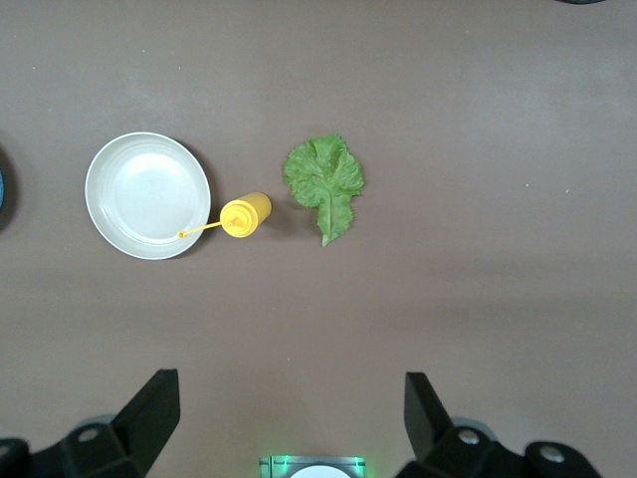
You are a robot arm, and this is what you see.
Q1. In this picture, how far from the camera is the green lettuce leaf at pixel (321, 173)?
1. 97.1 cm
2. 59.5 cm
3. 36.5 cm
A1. 2

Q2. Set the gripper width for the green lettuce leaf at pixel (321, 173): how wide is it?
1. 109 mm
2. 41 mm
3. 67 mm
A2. 1

